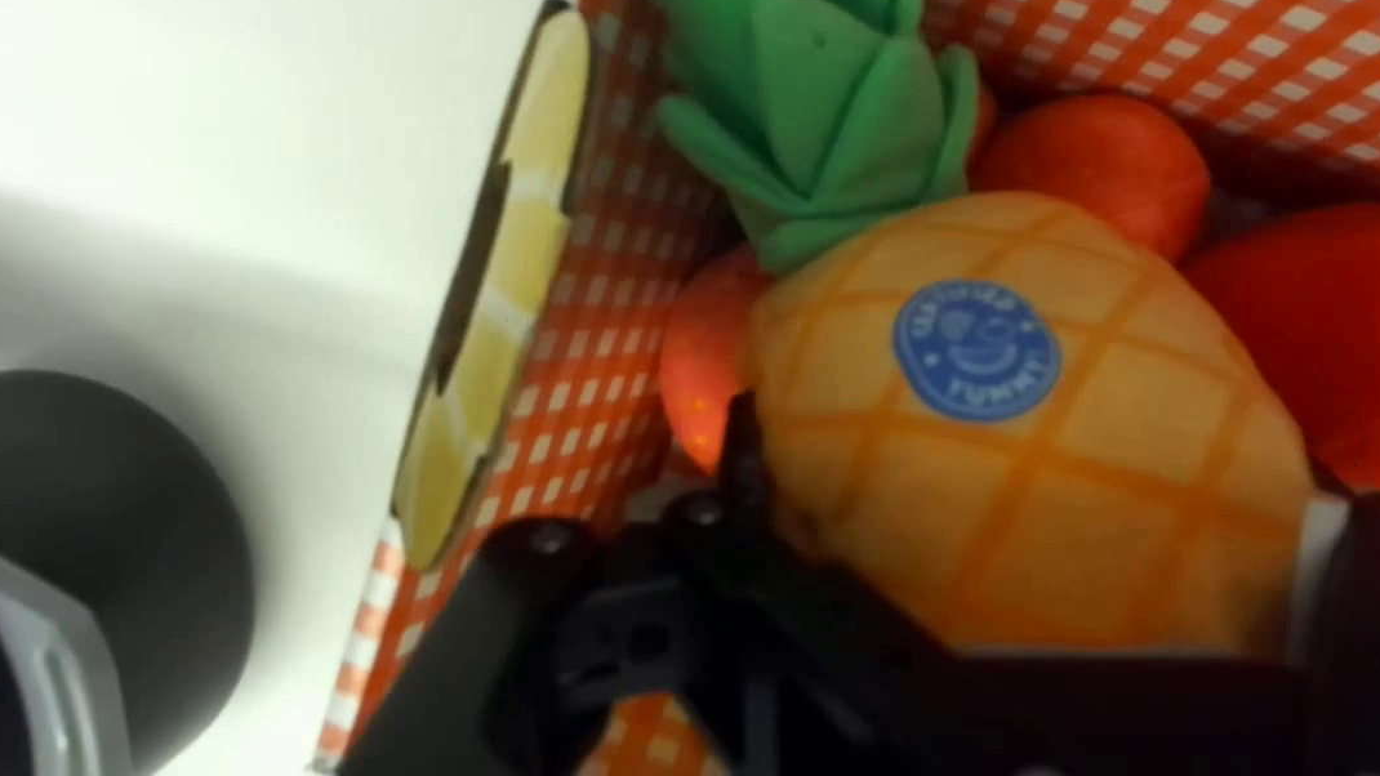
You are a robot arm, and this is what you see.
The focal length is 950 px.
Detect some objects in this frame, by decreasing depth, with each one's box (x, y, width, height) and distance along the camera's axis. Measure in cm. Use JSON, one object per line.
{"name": "red plush toy", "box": [659, 246, 114, 226], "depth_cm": 18.8}
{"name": "red plush toy", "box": [969, 94, 242, 168], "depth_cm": 18.0}

